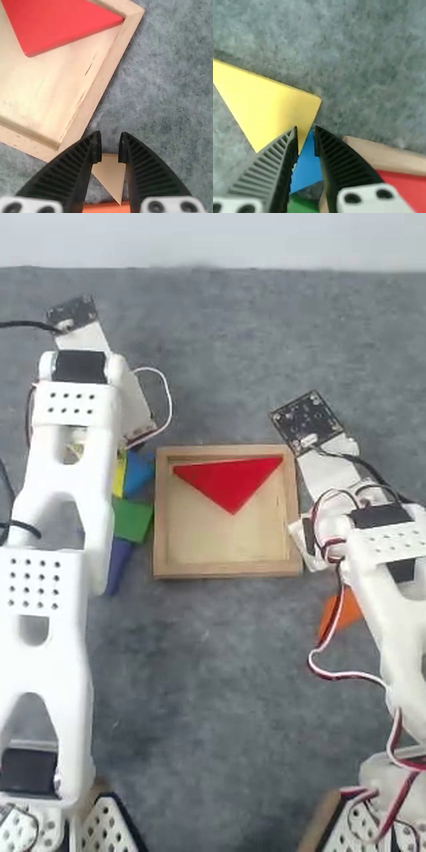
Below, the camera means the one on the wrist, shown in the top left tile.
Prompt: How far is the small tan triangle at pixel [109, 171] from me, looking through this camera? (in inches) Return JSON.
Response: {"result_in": 5.6}

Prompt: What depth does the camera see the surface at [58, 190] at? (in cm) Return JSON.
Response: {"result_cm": 8.1}

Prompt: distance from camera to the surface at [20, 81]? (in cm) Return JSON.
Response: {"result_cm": 14.0}

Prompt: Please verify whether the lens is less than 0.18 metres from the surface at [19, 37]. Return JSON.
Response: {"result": true}

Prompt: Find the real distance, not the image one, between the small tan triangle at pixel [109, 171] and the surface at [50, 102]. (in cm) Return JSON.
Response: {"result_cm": 6.4}

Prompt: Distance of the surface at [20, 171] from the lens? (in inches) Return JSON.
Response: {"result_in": 5.6}

